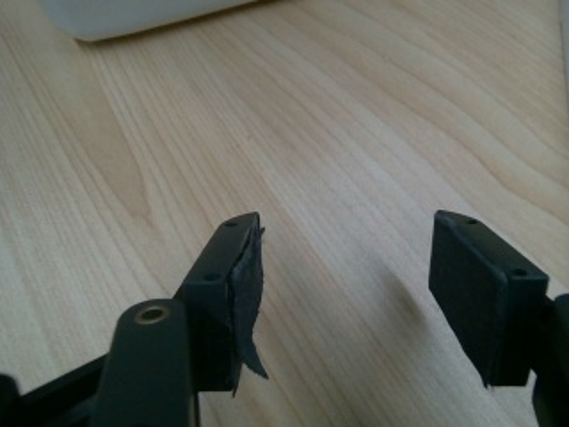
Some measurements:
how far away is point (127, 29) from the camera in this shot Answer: about 15.6cm
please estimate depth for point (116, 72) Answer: about 15.7cm
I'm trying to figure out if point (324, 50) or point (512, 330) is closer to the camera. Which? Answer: point (512, 330)
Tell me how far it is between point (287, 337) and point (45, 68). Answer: about 14.1cm
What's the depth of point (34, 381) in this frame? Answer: about 10.8cm
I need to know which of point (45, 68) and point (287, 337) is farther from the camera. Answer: point (45, 68)
